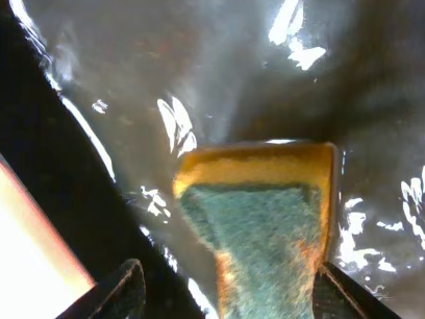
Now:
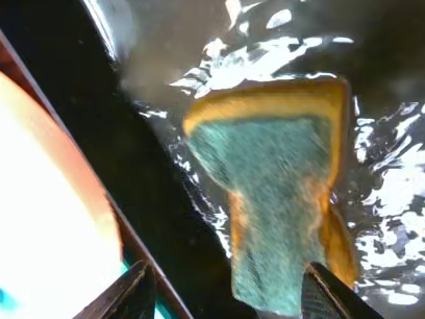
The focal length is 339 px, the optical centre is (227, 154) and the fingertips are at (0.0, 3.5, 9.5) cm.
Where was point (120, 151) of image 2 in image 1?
[93, 225]
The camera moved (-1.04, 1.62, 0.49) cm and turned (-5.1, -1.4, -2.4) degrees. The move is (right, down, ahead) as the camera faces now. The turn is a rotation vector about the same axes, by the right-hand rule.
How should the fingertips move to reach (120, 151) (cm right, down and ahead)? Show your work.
In image 1: (93, 225)
Lens distortion: small
Corrected for the turn = (93, 225) rotated by (5.1, 1.4, 2.4) degrees = (102, 188)
Disparity in y = 188 - 151 = 37 px
Pixels from centre = 188 - 154 = 34 px
Depth = (focal length * move down - pixels from centre * move ahead) / disparity = (339 * 1.62 - 34 * 0.49) / 37 = (549.18 - 16.66) / 37 = 532.52 / 37 = 14.4 cm
Right of the camera = (x - centre x) * depth / focal length = (120 - 227) * 14.4 / 339 = -4.5 cm
Down from the camera = (y - centre y) * depth / focal length = (151 - 154) * 14.4 / 339 = -0.1 cm
Offset = (right, down, depth) - fingertips = (-4.5, -0.1, 14.4) - (0.0, 3.5, 9.5) = (-4.5, -3.6, 4.9) cm
Between the fingers? no
